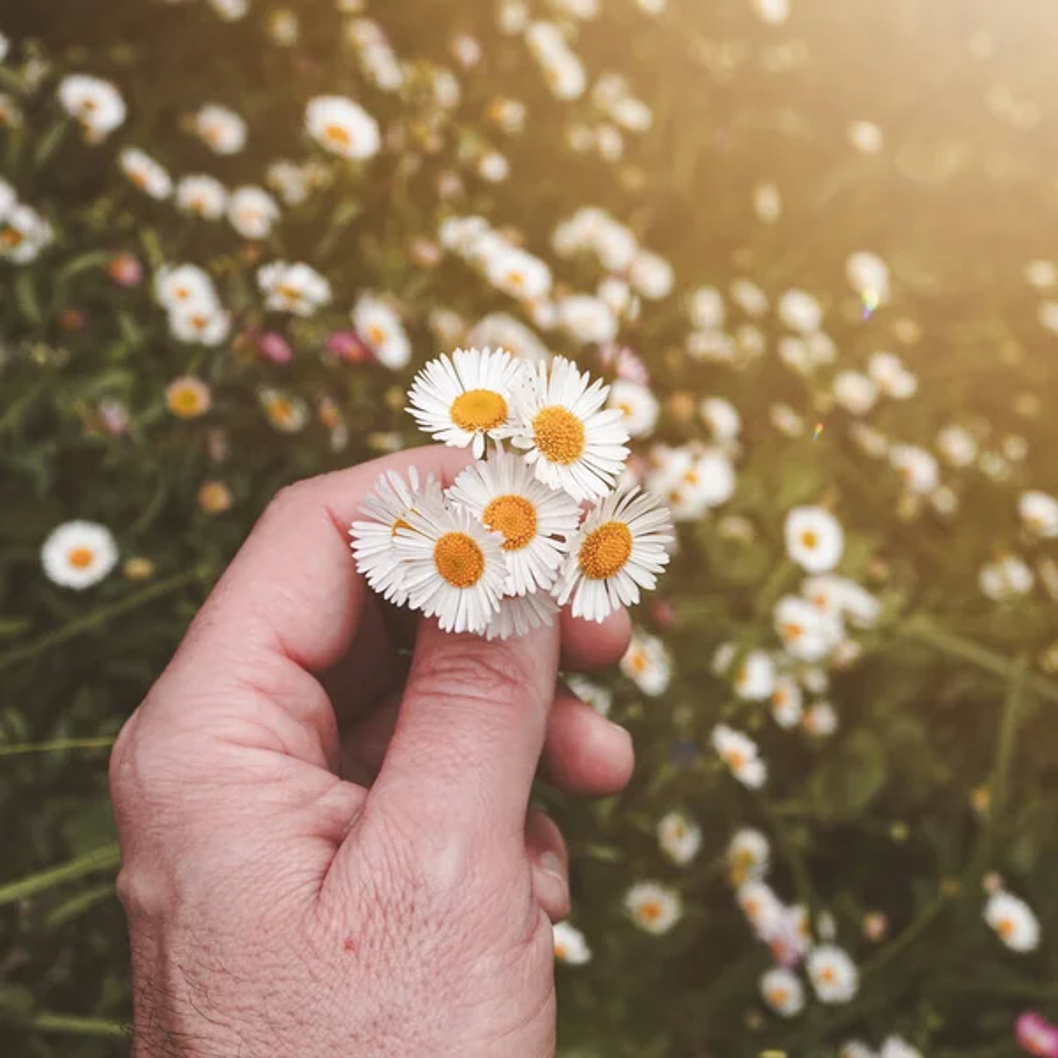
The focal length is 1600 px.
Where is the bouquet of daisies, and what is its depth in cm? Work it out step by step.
Position in the image: (514, 501)
Edges: (372, 586), (626, 434)
Apparent span = sqrt((626 - 372)**2 + (586 - 434)**2) = 296 px
Physical span ~ 4.7 cm
Depth = focal length * physical span / apparent span = 1600 * 4.7 / 296 = 25.4 cm
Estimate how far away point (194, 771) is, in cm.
24.1
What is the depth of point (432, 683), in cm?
25.2
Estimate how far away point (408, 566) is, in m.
0.255
